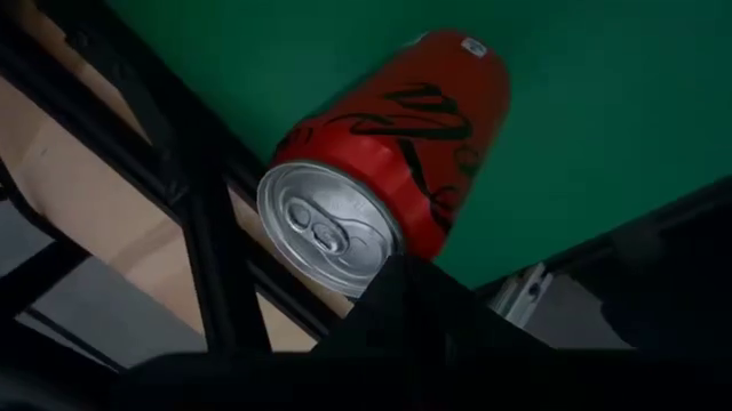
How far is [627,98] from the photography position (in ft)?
0.640

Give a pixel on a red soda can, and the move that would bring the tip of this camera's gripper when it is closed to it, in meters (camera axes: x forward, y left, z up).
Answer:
[394, 148], offset (-0.006, 0.003, 0.036)

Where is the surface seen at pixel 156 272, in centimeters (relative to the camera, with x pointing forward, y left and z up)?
(30.8, 17.8, -5.3)

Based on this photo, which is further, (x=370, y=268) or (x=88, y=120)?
(x=88, y=120)

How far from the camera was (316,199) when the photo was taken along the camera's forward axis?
0.361ft

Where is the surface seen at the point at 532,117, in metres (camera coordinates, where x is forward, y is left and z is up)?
(0.206, -0.092, 0.052)

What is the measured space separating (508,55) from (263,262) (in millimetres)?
205

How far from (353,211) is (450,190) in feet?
0.101

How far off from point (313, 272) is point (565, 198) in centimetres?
17.6

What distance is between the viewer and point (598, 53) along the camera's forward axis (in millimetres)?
186

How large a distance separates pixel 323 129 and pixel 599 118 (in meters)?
0.171

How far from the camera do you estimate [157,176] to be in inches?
9.47

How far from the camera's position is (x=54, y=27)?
20.8 centimetres

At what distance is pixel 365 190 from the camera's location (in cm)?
10.1

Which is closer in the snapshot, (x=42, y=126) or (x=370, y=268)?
(x=370, y=268)

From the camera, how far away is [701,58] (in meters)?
0.182

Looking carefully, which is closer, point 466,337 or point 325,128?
point 466,337

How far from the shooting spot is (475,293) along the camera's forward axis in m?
0.279
